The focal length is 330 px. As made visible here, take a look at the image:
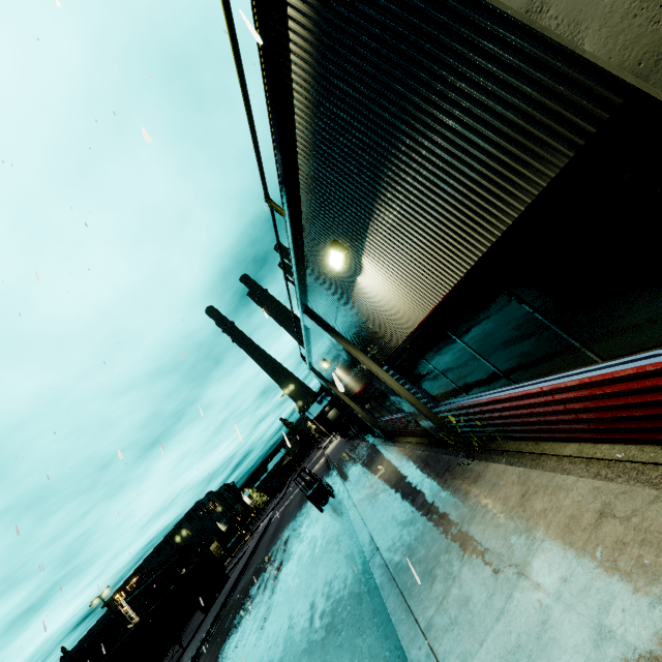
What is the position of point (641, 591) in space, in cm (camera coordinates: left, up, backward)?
(-232, -194, -247)

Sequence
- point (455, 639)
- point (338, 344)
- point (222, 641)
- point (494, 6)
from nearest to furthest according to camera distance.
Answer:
point (494, 6)
point (455, 639)
point (338, 344)
point (222, 641)

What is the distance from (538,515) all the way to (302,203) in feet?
16.3

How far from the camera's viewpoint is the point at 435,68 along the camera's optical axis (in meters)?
2.16

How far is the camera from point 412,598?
482cm

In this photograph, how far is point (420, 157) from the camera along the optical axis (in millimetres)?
2764

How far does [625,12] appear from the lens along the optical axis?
1315mm

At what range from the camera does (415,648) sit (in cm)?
400

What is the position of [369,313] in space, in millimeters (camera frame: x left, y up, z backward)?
(-713, 314, -6086)

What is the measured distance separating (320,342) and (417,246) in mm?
7589

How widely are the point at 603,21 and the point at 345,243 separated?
11.5ft

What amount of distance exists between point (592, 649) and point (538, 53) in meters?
4.00

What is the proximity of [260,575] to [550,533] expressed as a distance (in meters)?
21.4

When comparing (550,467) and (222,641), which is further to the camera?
(222,641)

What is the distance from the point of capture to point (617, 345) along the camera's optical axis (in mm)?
2967

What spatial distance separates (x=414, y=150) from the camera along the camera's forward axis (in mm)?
2754

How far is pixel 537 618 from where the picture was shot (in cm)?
300

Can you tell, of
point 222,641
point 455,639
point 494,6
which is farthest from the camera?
point 222,641

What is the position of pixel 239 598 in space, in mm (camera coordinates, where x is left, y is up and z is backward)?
(5561, -16245, -20109)

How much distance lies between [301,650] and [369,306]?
7.87m

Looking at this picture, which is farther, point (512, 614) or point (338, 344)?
point (338, 344)

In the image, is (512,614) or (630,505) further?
(512,614)

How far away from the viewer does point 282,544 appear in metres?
20.9
